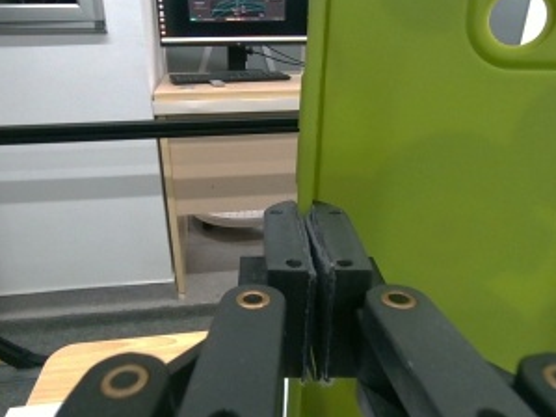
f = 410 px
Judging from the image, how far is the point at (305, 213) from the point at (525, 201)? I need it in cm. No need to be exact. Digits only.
9

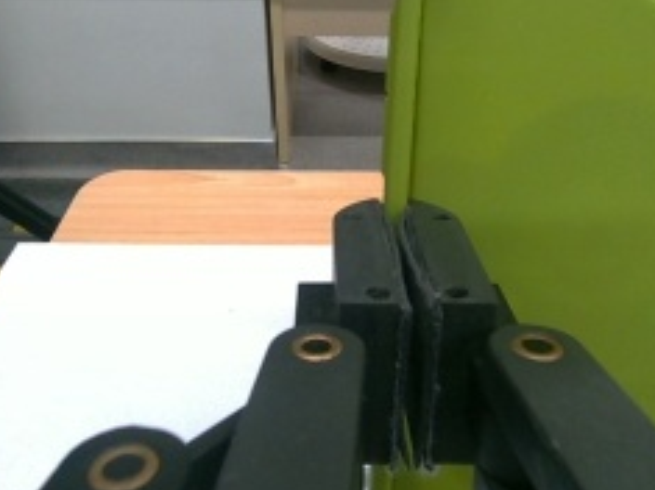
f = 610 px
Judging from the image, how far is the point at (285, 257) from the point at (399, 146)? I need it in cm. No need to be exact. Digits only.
19

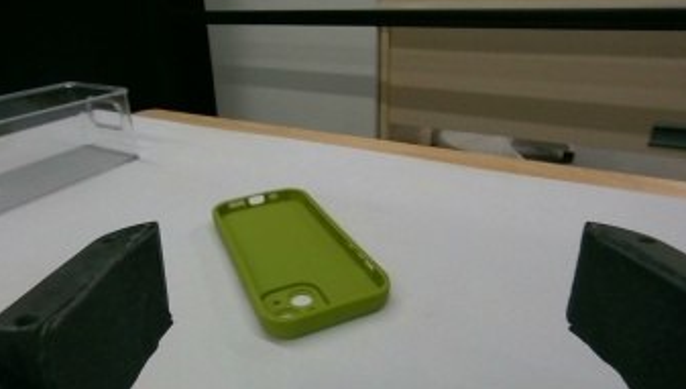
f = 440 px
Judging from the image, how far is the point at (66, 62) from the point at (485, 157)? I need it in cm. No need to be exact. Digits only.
120

